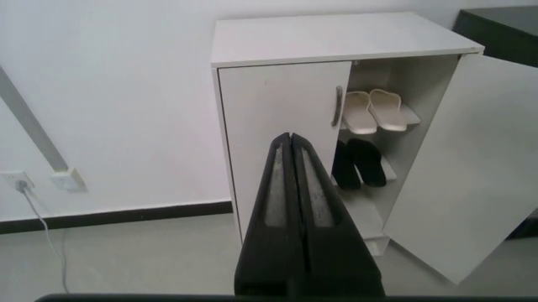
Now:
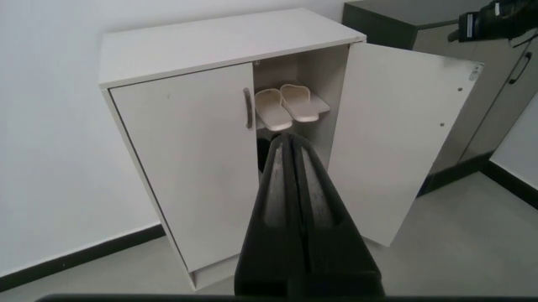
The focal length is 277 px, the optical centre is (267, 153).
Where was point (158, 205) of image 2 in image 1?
[233, 183]
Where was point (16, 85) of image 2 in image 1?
[140, 57]
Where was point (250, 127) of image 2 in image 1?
[334, 126]
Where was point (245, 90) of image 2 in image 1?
[339, 87]
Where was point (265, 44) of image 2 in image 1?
[368, 44]
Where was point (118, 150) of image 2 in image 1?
[205, 127]
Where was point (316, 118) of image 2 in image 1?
[403, 129]
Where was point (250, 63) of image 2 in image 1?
[350, 62]
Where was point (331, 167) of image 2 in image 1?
[408, 184]
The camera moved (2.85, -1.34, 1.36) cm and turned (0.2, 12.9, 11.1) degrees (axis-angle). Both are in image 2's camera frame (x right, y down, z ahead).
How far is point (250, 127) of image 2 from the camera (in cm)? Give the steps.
Same point in image 1: (334, 126)
Lens distortion: small
Corrected for the turn = (334, 126) rotated by (-0.2, -12.9, -11.1) degrees = (265, 122)
Shift in x = 265 − 250 = 15 px
Pixels from centre = 265 − 267 = -2 px
Depth = (focal length × move right − pixels from centre × move ahead) / shift = (277 × 2.85 − (-2) × 1.36) / 15 = (789.45 − (-2.72)) / 15 = 792.17 / 15 = 52.8 cm
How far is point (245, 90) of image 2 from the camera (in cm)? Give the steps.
Same point in image 1: (339, 87)
Lens distortion: small
Corrected for the turn = (339, 87) rotated by (-0.2, -12.9, -11.1) degrees = (262, 83)
Shift in x = 262 − 245 = 17 px
Pixels from centre = 262 − 267 = -5 px
Depth = (focal length × move right − pixels from centre × move ahead) / shift = (277 × 2.85 − (-5) × 1.36) / 17 = (789.45 − (-6.8)) / 17 = 796.25 / 17 = 46.8 cm
